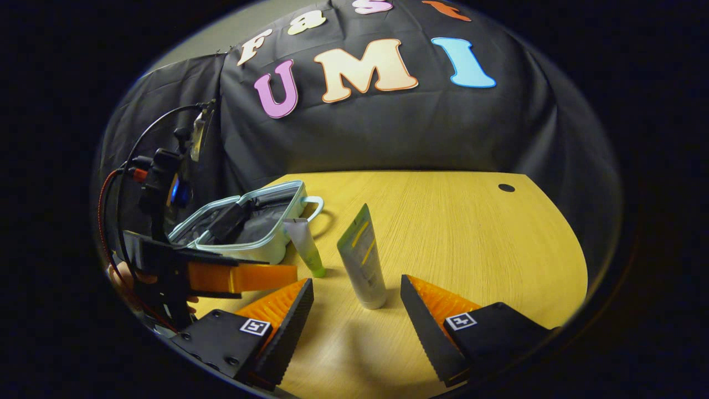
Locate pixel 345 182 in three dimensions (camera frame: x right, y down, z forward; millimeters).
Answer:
(-33, -98, 659)

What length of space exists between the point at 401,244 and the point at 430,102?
556 mm

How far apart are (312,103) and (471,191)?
2.355 ft

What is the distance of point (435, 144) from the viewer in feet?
1.884

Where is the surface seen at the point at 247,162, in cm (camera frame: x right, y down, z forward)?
(-67.8, -31.3, 95.3)

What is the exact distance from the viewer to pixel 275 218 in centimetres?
45.1

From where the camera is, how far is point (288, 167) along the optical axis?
87.4cm

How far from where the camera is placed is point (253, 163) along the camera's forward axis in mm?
943

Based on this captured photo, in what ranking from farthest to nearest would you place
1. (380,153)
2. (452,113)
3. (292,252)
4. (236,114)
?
(236,114) > (380,153) > (452,113) > (292,252)

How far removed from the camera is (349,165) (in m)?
0.752

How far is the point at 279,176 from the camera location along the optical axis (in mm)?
937

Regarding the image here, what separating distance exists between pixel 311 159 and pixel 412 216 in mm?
594

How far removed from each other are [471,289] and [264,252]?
351 millimetres

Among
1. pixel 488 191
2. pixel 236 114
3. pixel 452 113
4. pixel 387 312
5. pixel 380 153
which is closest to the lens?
pixel 387 312

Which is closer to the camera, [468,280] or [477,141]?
[468,280]

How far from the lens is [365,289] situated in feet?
0.576

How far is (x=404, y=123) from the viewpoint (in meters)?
0.571

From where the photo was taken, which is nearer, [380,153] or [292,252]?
[292,252]

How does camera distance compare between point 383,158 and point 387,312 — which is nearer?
point 387,312

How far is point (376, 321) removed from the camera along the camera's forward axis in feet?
0.615

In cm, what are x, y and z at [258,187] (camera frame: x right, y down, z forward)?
(-63.1, -13.9, 104.9)

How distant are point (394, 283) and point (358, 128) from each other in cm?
62.1

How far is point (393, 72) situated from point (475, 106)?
330 millimetres
